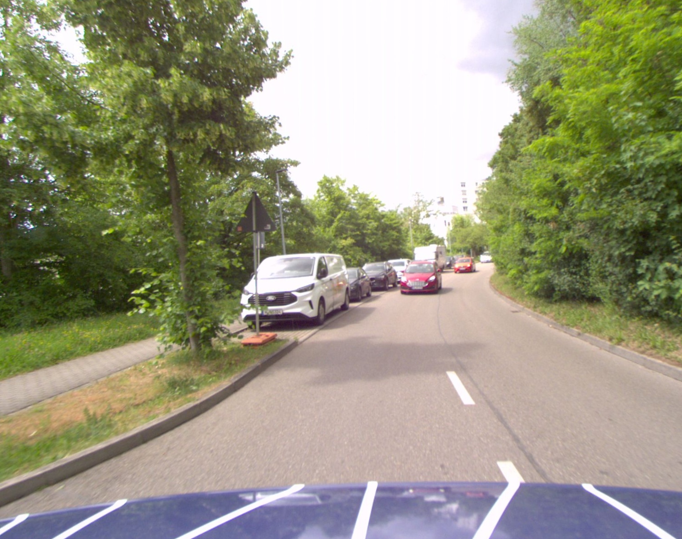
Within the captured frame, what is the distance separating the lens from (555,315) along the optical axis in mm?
10018

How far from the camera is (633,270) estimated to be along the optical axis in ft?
22.3

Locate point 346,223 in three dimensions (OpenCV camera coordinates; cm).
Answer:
(80, -426, 3953)

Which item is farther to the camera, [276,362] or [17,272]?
[17,272]

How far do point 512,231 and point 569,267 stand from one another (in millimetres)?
5376

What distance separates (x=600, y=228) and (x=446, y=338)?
3929mm

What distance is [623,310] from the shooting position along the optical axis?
7314 millimetres

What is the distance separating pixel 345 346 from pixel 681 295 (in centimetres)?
584

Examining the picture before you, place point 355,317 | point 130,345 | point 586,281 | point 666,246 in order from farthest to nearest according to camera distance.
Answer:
point 355,317
point 130,345
point 586,281
point 666,246

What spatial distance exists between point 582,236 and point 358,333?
18.5ft

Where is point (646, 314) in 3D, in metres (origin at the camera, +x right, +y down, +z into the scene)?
(5.10, 0.75, 6.55)

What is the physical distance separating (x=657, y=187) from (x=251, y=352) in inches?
277

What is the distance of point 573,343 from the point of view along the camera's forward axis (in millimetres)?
8152

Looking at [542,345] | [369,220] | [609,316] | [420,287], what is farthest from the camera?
[369,220]

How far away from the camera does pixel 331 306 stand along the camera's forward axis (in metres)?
11.9

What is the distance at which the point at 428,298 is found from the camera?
753 inches

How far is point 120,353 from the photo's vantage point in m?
9.36

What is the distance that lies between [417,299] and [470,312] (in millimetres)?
4947

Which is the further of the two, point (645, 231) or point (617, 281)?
point (617, 281)

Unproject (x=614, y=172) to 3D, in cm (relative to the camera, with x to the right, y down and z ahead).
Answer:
(434, -153, 628)

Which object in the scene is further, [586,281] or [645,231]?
[586,281]

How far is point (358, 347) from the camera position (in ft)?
28.3

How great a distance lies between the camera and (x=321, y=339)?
31.9 feet
